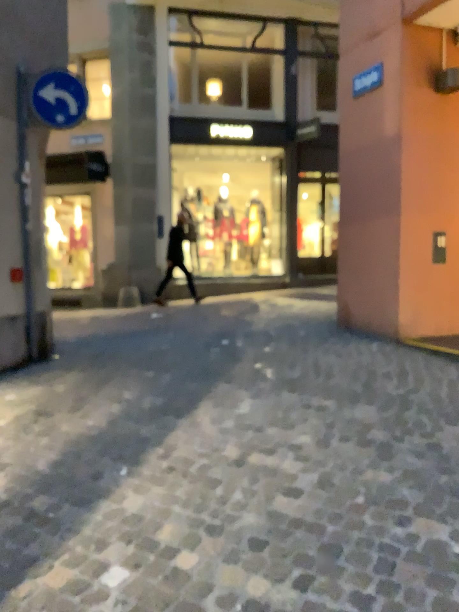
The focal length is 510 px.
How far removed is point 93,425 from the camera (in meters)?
3.25

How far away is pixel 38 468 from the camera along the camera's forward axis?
8.98 ft

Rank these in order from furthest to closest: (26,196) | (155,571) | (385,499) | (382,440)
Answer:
(26,196), (382,440), (385,499), (155,571)

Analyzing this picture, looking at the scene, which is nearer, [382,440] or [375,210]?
[382,440]

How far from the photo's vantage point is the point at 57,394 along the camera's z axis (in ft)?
12.7

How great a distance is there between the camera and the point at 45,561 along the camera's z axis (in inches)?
77.2

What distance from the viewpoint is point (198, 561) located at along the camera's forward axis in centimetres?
191

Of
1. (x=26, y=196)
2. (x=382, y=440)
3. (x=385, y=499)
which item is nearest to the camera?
(x=385, y=499)

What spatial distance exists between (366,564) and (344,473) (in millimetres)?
639

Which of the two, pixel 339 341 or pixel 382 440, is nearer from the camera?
pixel 382 440

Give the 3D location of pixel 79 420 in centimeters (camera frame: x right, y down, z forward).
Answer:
(-98, 79, 335)

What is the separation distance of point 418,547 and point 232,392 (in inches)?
75.7

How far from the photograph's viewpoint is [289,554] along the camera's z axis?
1.91 metres

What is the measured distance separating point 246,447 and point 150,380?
1.46m

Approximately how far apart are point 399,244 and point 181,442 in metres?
2.93

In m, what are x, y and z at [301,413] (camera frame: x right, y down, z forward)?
(0.46, 0.72, 3.22)

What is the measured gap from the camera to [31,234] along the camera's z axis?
4742mm

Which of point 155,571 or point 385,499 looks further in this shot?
point 385,499

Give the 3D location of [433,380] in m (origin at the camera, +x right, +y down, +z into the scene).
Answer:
(1.46, 0.58, 3.67)

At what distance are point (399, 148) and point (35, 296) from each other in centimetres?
362

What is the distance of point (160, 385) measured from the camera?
394 cm

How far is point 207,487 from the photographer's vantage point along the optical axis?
241 cm

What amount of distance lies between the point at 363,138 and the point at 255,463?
3568mm
